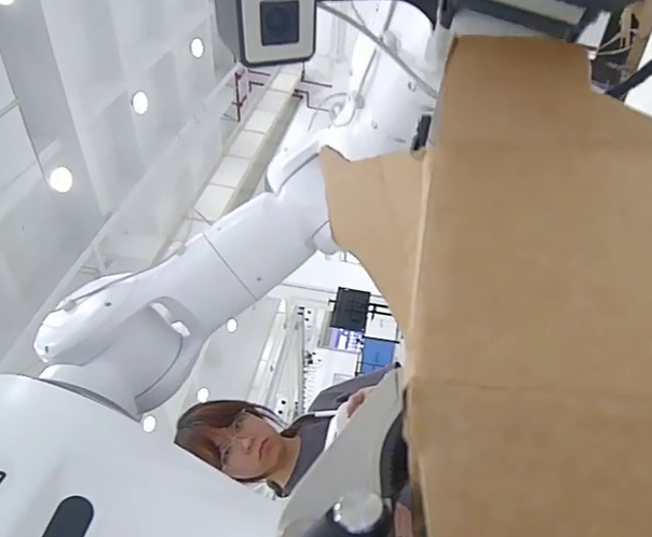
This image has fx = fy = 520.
Compare the depth of pixel column 173, row 114 and pixel column 96, row 426. Which is farther?
pixel column 173, row 114

Work out how far pixel column 13, row 11 is from the camera's viewpoint. Roughly is fine. Say it as you would aloud.
sixteen feet

Depth reading at pixel column 163, row 183? Roughly is fine. Say it as you would aloud.
twenty-one feet

Does the camera see pixel column 110, row 236 at a greater distance than pixel column 112, row 382? (yes/no)
yes

Estimate the camera's range to pixel column 309, row 417. Roughly is fine. Say it as you would aloud.
four feet

